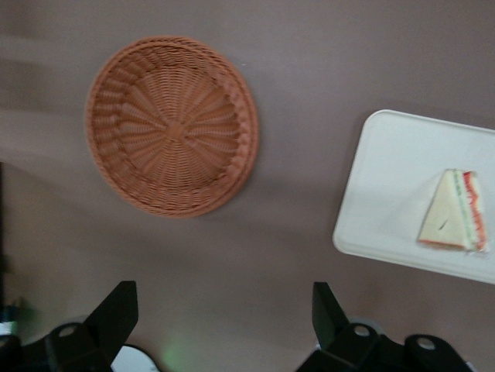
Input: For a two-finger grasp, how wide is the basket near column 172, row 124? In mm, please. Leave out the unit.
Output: 289
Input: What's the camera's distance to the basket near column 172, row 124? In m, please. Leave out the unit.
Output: 0.522
